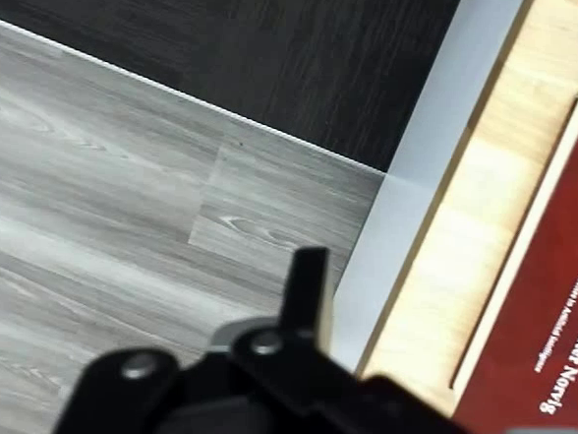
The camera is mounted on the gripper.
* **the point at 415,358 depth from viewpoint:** 17.2 inches
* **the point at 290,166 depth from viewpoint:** 52.8 inches
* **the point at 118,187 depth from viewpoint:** 55.5 inches
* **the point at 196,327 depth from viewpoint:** 58.6 inches
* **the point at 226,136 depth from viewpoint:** 52.8 inches
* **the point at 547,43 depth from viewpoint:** 14.4 inches
